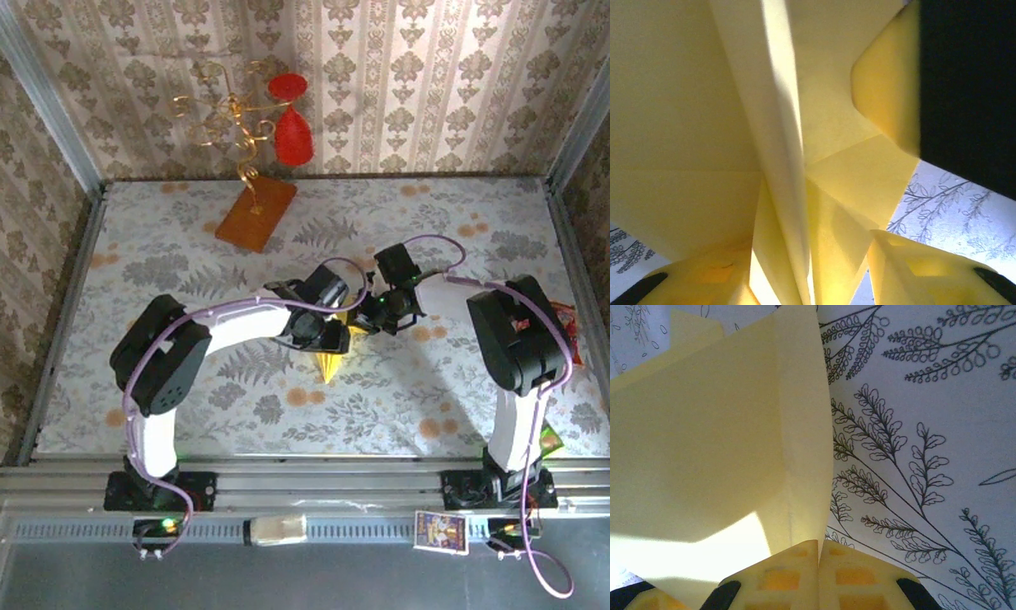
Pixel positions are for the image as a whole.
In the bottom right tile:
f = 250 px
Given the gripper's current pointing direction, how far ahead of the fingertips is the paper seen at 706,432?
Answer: 2.5 centimetres
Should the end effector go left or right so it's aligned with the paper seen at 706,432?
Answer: left
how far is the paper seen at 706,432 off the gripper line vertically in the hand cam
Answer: up: 3.9 centimetres
